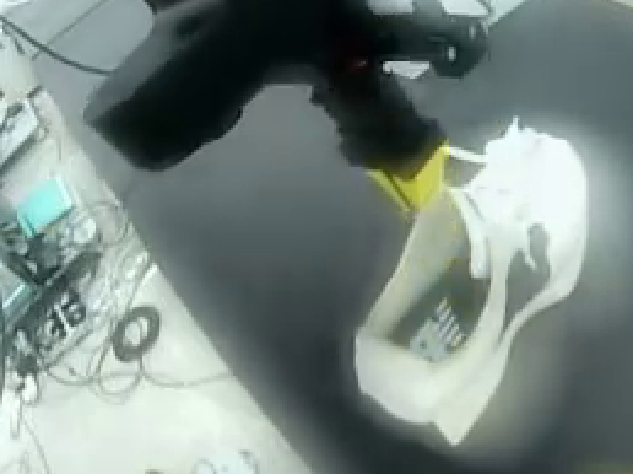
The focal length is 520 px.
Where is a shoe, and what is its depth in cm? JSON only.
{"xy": [494, 249], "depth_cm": 33.0}
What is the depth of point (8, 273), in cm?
154.6
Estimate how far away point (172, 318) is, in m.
1.527
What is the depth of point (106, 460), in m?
1.323
